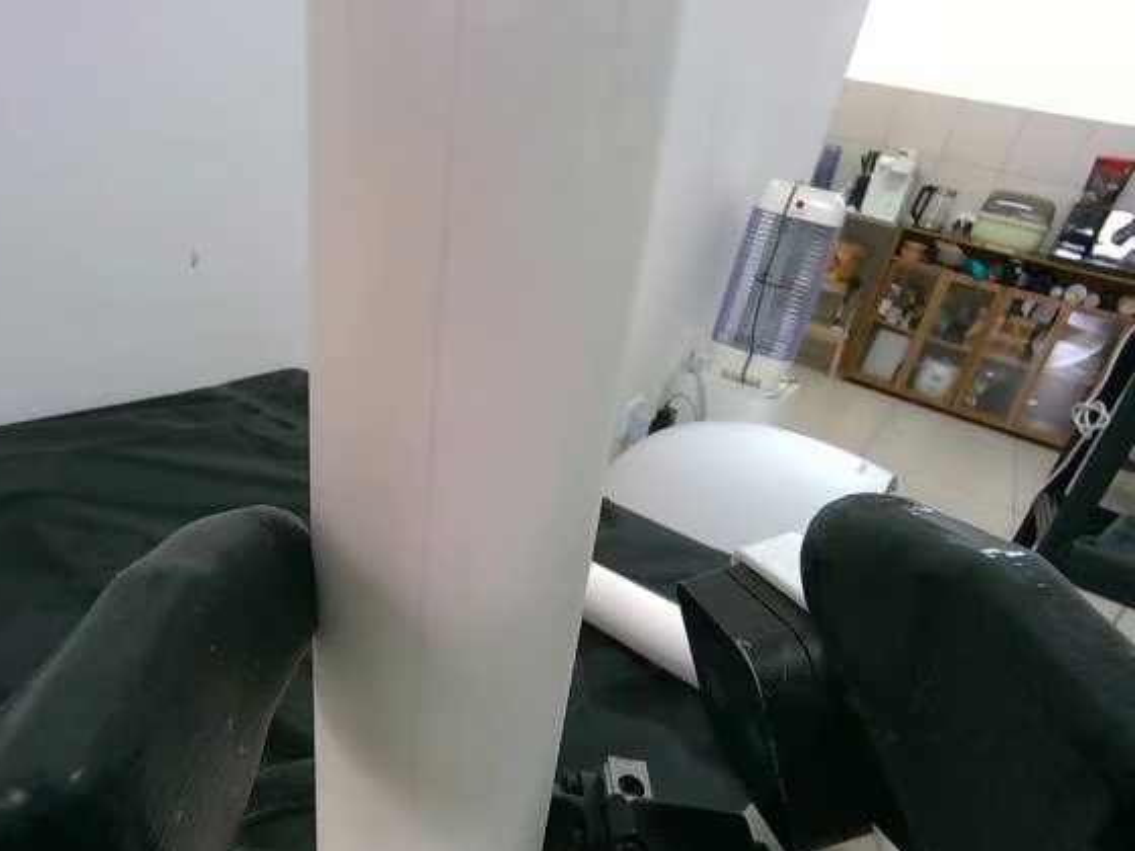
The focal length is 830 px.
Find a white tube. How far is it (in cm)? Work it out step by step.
Position in the image: (633, 612)
Edges: (631, 647), (660, 598)
Span in the image = √((660 − 631)² + (647 − 598)²) = 57 px
Real span ≈ 3.6 cm
Depth = focal length × real span / span in the image = 830 × 3.6 / 57 = 52.4 cm
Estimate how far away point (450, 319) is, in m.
0.07
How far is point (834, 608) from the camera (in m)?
0.09
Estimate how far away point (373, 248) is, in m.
0.07
